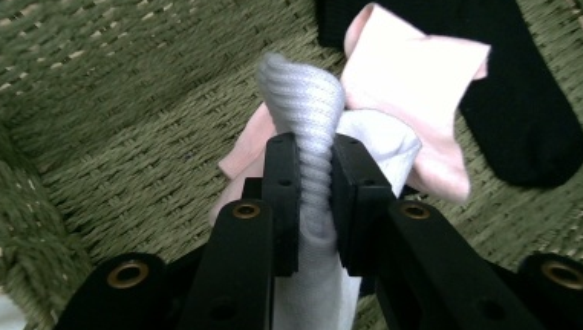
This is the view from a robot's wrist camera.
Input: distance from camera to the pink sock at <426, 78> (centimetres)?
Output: 20.6 cm
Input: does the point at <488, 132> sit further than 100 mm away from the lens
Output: yes
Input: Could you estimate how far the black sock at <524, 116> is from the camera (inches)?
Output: 9.2 in
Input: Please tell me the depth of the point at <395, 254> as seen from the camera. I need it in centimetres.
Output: 7.2 cm
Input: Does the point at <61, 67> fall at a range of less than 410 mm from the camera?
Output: yes
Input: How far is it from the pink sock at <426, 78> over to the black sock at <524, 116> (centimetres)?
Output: 8.7 cm
